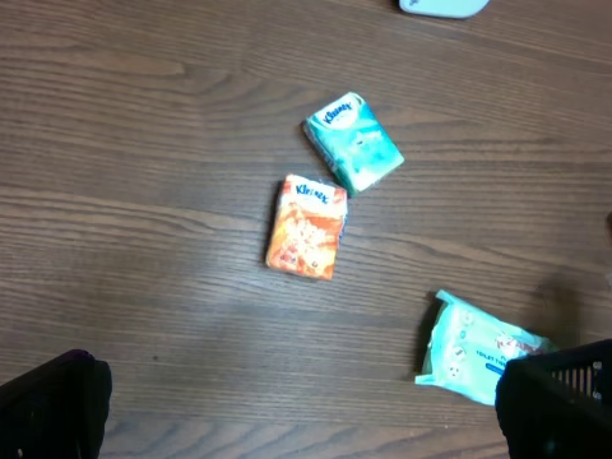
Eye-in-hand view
Let me know the depth of the surface at (395,49). Use m.
It's 0.393 m away.
Estimate, in the real 3D scene, the distance from the surface at (390,311) to the surface at (3,123). Use m.
Around 0.339 m.
Out of the surface at (225,360) and the surface at (451,102), which one is the farther away?
The surface at (451,102), I'd say.
What's the distance between the surface at (499,323) and the surface at (451,102) in m?
Around 0.209 m.
